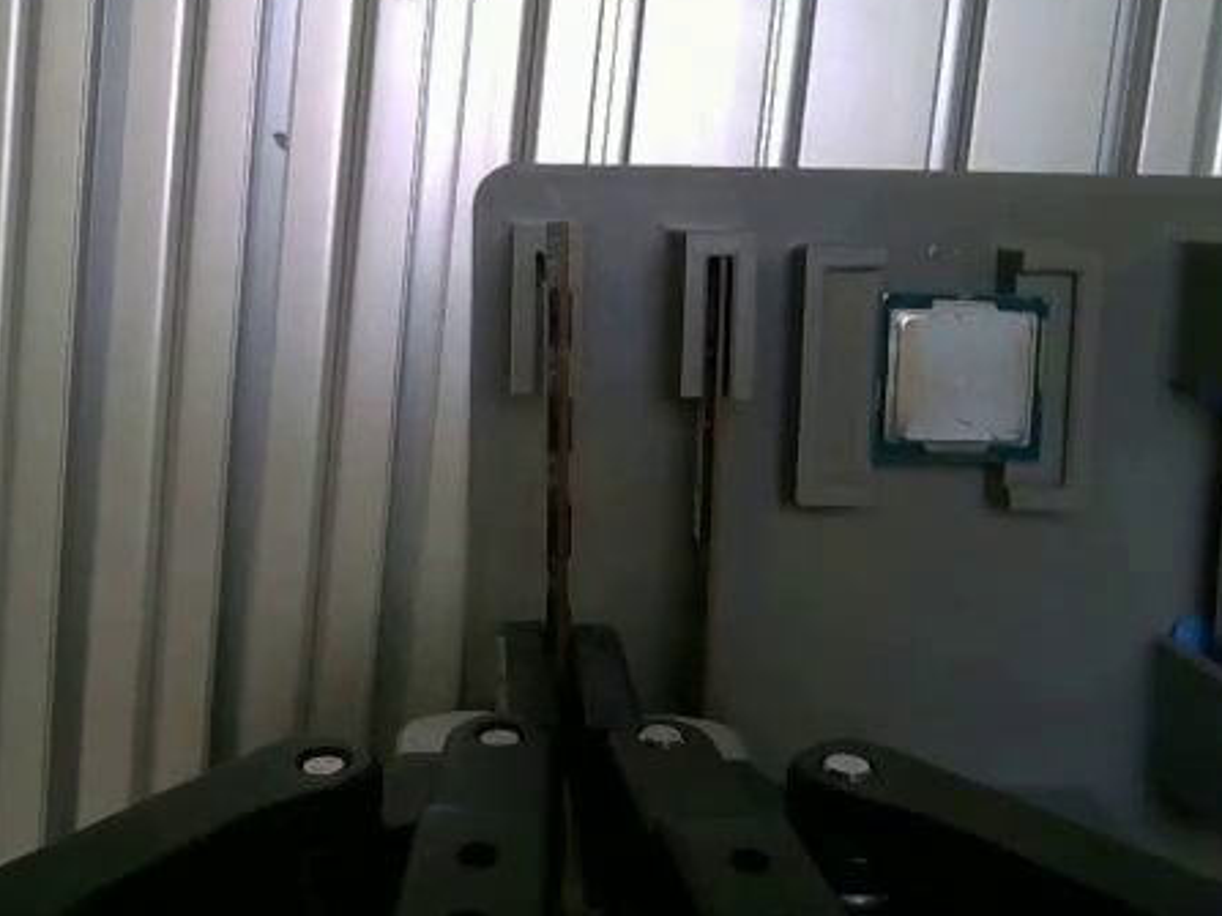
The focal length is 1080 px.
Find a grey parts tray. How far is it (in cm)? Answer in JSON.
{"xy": [969, 616], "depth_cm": 24.8}
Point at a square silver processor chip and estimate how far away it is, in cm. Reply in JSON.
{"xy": [960, 356], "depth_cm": 23.2}
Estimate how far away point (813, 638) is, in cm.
24.9
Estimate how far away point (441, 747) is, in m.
0.119
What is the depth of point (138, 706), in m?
0.263
